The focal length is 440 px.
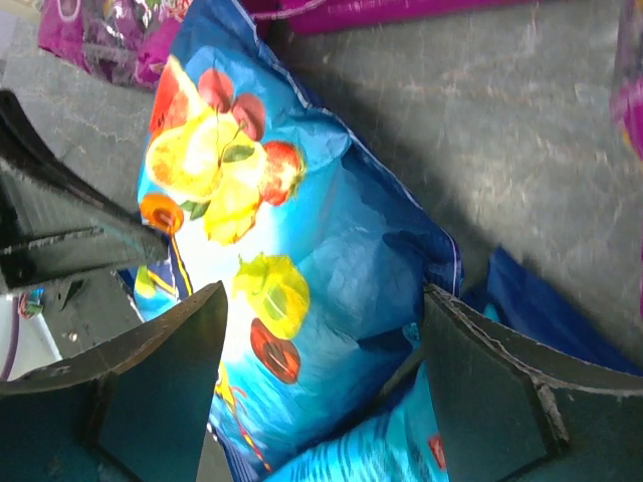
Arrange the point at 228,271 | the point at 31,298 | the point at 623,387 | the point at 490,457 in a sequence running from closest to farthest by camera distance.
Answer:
the point at 623,387 → the point at 490,457 → the point at 228,271 → the point at 31,298

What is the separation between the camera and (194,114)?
19.3cm

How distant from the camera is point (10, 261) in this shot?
21.8cm

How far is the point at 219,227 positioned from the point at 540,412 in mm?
153

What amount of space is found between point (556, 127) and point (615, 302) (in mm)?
64

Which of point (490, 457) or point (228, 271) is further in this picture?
point (228, 271)

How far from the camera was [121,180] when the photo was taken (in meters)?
0.341

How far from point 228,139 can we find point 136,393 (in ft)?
0.418

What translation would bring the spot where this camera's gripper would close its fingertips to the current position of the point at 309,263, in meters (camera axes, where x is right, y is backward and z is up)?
(-0.004, -0.010, 0.009)

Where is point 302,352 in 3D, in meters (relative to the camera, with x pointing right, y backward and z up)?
(-0.007, -0.162, -0.042)

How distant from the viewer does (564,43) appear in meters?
0.153

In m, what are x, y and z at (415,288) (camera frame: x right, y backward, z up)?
(0.031, -0.145, -0.016)

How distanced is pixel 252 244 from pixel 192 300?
0.057 meters

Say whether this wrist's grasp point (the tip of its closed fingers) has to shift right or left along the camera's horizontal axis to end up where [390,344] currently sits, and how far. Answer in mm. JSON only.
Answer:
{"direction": "right", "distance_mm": 25}

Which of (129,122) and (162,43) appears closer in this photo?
(162,43)

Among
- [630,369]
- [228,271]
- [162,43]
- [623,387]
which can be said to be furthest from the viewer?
[162,43]

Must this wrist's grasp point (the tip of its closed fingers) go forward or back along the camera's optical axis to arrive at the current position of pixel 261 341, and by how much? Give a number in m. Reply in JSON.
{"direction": "forward", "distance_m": 0.024}

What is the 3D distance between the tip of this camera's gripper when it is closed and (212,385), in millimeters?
46

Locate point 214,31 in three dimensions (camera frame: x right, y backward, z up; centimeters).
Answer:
(-4.7, -19.0, 9.2)

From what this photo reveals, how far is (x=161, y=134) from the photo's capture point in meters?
0.204

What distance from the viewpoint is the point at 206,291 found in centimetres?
13.3

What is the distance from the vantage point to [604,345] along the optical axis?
0.138m

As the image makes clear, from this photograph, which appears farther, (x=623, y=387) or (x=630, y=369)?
(x=630, y=369)

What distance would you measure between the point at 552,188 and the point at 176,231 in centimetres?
16.5

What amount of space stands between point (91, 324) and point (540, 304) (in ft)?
1.128

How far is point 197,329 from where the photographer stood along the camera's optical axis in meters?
0.115

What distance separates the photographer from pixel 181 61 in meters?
0.196
